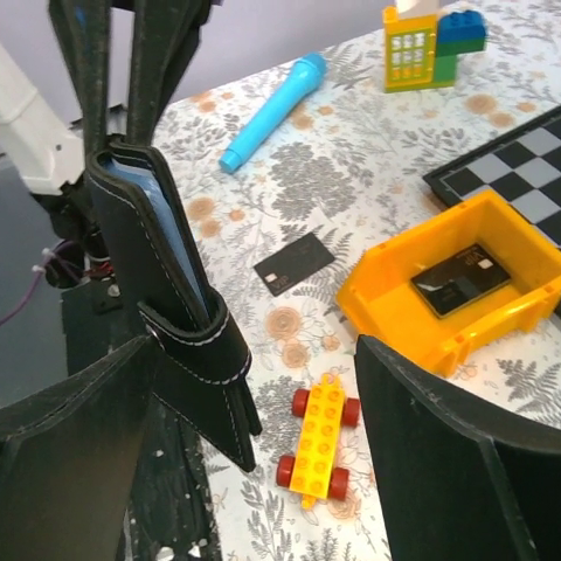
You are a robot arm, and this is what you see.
The lateral move that lines the hand up with the yellow bin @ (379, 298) is 13.0 cm right.
In this image, the card holder @ (171, 303) sits on the gripper's left.
The gap from the gripper tips to the thin black credit card @ (306, 256) is around 40.3 cm.
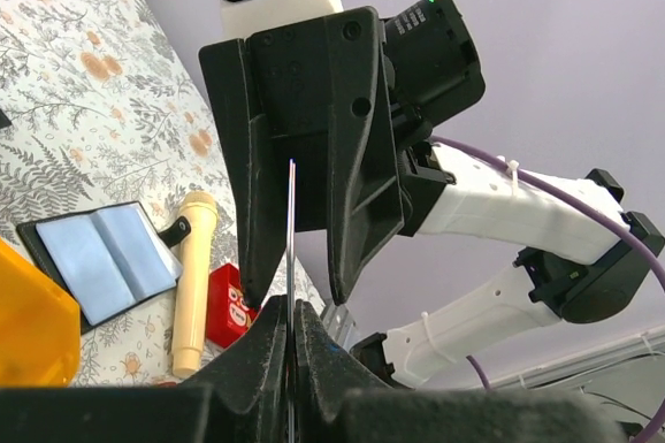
The lateral move that lines the hand up with the yellow bin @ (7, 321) is 18.7 cm left.
